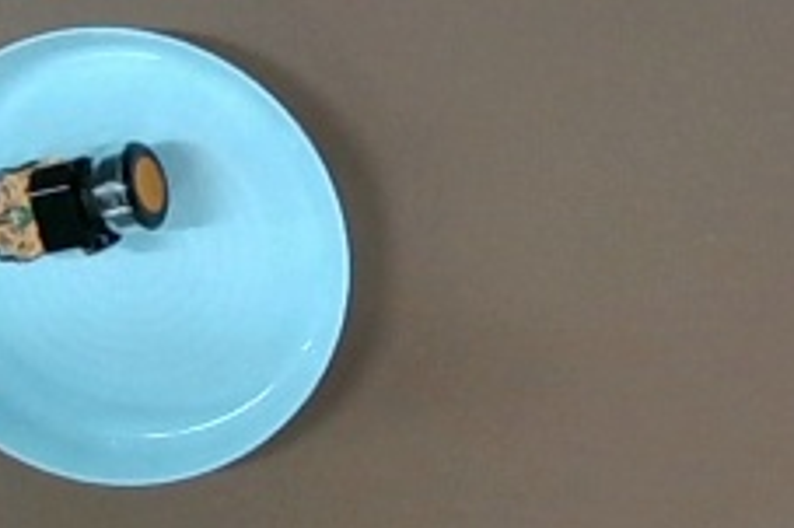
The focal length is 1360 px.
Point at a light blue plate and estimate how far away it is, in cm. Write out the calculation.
Location: (141, 361)
Edge pixels: (115, 29), (115, 484)
Apparent span = 484 - 29 = 455 px
Actual span ≈ 18.5 cm
Distance from the camera = focal length * actual span / apparent span = 1360 * 18.5 / 455 = 55.3 cm
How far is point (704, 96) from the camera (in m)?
0.536
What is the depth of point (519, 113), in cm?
53.8
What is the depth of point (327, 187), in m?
0.523
